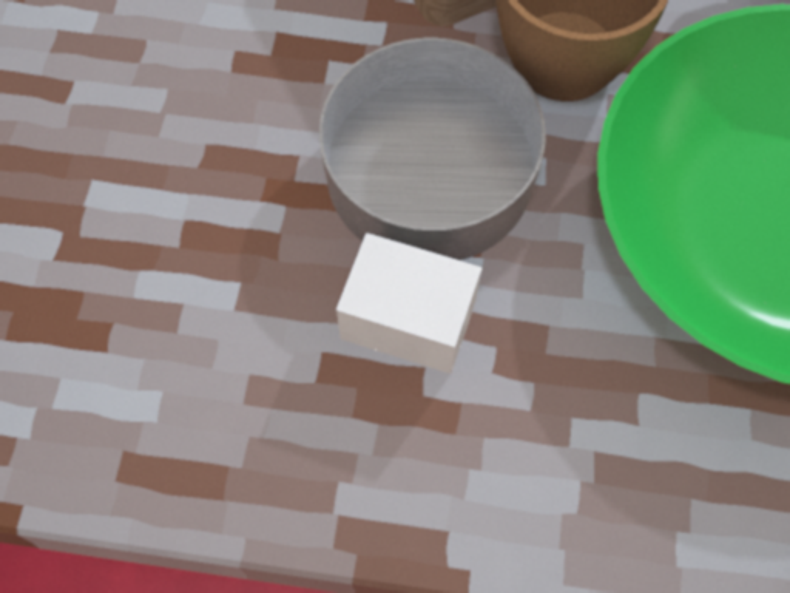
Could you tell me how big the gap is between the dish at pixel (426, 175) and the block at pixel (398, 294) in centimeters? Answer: 0.6
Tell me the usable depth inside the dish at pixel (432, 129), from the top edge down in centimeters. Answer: 2.5
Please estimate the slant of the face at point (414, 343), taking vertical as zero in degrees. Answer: 0
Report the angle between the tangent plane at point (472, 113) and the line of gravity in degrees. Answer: 90
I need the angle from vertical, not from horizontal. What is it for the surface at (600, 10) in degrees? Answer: 19
